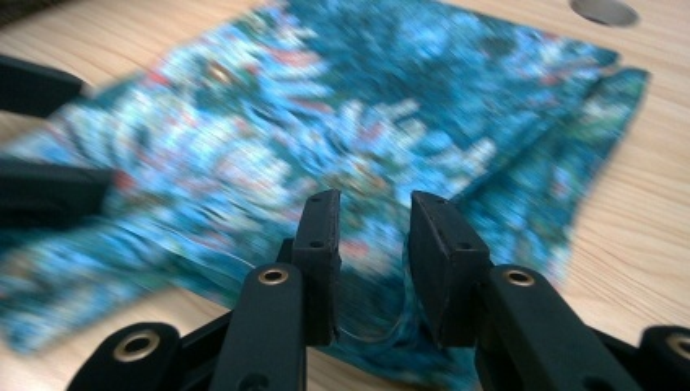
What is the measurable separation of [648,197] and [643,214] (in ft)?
0.039

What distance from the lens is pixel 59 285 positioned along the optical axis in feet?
0.330

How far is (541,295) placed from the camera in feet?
0.203

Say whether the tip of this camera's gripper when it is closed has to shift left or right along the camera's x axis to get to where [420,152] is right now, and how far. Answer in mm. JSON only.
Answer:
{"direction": "right", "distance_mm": 25}

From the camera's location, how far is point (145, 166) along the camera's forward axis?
0.436 feet

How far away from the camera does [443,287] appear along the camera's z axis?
0.074 m

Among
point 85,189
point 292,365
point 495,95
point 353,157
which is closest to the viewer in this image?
point 292,365

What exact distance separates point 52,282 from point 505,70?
209 mm

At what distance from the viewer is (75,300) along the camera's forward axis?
0.101 m

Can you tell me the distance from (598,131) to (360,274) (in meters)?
0.136

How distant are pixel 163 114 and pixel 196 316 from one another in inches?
3.67

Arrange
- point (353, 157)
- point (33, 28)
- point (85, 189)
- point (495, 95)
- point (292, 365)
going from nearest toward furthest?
point (292, 365) < point (85, 189) < point (353, 157) < point (495, 95) < point (33, 28)

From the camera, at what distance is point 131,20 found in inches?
9.01

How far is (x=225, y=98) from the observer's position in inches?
6.63

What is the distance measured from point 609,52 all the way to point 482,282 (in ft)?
0.675

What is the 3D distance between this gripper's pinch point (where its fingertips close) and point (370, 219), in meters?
0.013

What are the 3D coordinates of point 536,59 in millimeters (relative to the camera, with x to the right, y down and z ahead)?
(106, -75, 192)

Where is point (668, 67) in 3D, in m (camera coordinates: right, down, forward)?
(0.208, -0.083, 0.225)

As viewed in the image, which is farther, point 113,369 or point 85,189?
point 85,189

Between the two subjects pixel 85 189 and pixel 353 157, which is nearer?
pixel 85 189

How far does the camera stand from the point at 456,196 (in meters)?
0.132

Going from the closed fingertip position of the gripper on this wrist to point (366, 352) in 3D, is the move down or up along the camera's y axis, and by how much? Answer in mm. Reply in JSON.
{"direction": "down", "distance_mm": 34}

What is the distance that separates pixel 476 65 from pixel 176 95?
15.2 cm

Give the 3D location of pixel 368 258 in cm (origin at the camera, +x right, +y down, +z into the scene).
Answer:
(0.8, 1.9, 11.0)

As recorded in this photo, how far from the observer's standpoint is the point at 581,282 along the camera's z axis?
0.448 ft

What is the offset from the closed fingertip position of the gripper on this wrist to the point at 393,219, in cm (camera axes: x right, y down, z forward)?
(0.9, 0.0, 1.4)

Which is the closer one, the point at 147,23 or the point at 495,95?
the point at 495,95
